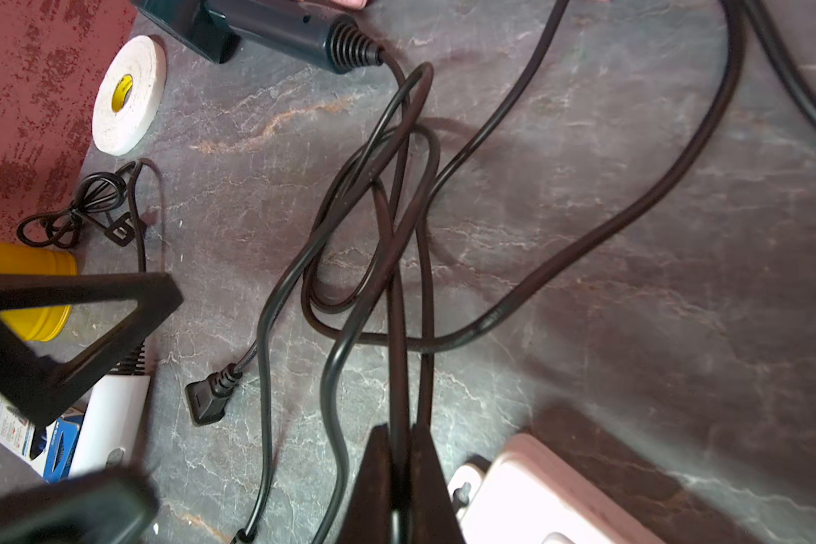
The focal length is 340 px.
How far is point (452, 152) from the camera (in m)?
0.185
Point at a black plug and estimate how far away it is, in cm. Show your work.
Location: (208, 394)
Opposite edges: (207, 377), (224, 412)
Apparent size = sqrt((224 - 207)**2 + (412 - 377)**2) = 39 px
Actual size ~ 2.4 cm
Distance = focal length * actual size / apparent size = 340 * 2.4 / 39 = 20.9 cm
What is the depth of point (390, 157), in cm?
17.4
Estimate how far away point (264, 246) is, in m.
0.239
